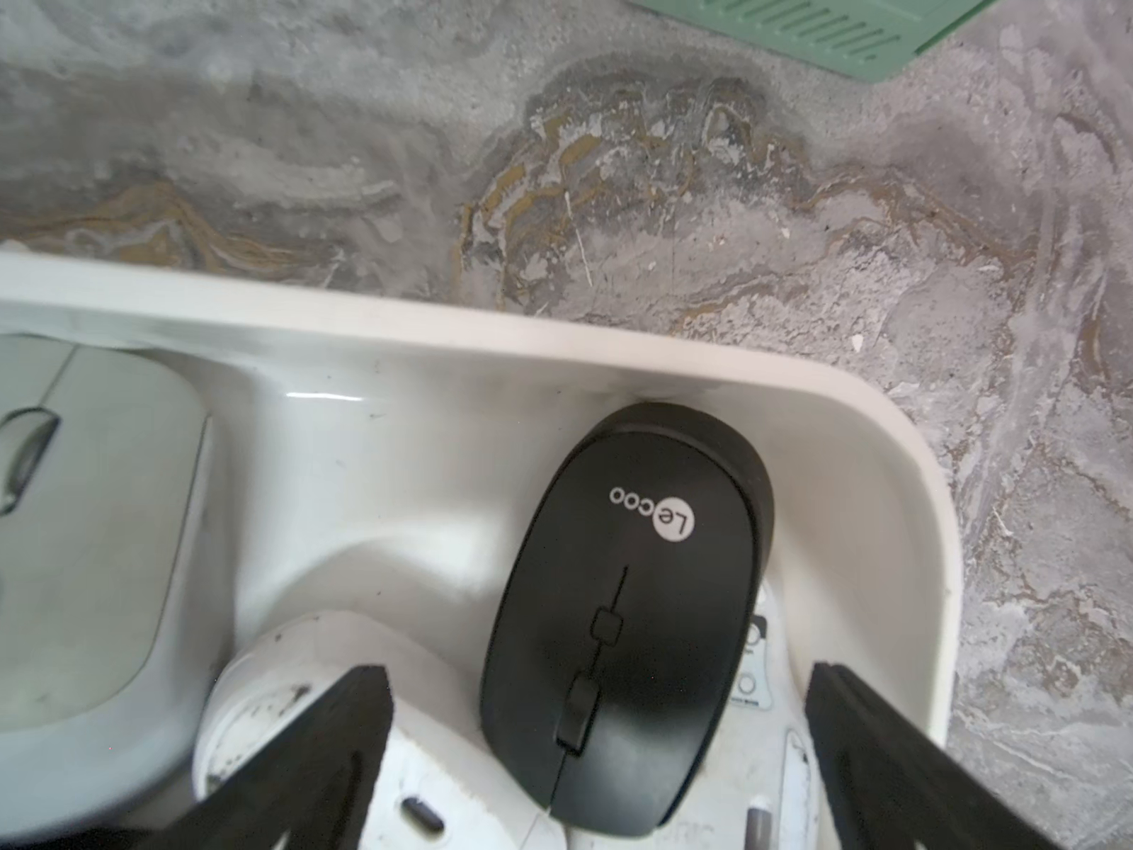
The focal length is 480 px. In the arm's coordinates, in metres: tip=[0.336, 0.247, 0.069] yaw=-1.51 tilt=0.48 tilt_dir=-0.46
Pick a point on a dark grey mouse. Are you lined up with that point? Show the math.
Dark grey mouse: pixel (637, 574)
Where the gripper would land: (589, 648)
Offset right in the image ≈ 0.011 m
Offset up in the image ≈ 0.016 m
Image right, in the arm's axes = (cos(yaw), sin(yaw)) = (cos(-1.51), sin(-1.51)) = (0.061, -0.998)
Image up, in the arm's axes = (-sin(yaw), cos(yaw)) = (0.998, 0.061)
Move = offset right × image right + offset up × image up = 0.011 × (0.061, -0.998) + 0.016 × (0.998, 0.061) = (0.017, -0.010) m
New position = tip + move = (0.336, 0.247) + (0.017, -0.010) = (0.353, 0.237) m
Distance to move = √(0.017² + (-0.010)²) = 0.01972 m
Lined up (within 0.02 m)? 0.01972 < 0.02, so yes
